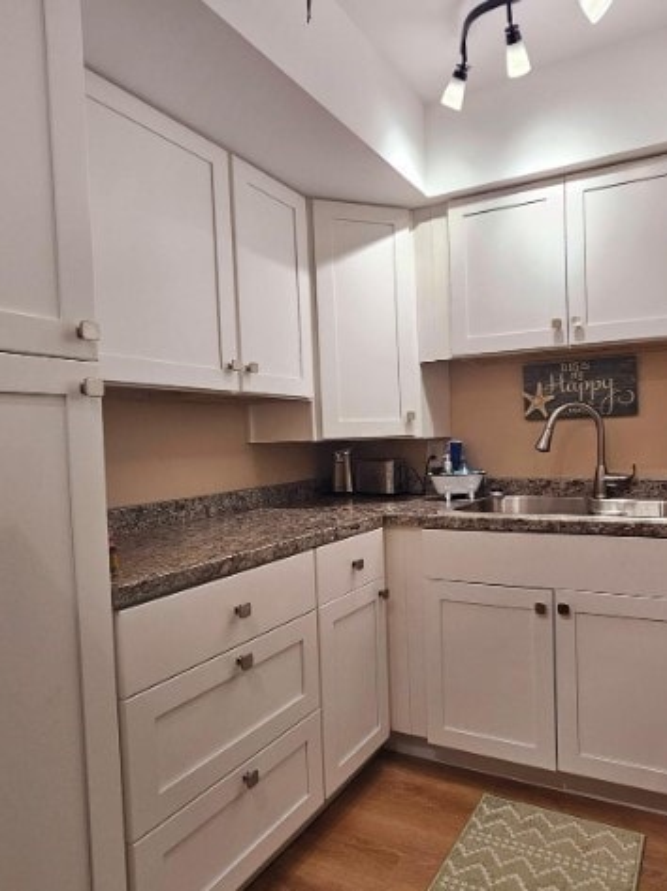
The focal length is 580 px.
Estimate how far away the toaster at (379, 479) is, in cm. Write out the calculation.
Edges: (354, 476), (404, 476)
Physical size ~ 21.6 cm
Apparent size = 404 - 354 = 50 px
Depth = focal length * physical size / apparent size = 580 * 21.6 / 50 = 250.6 cm
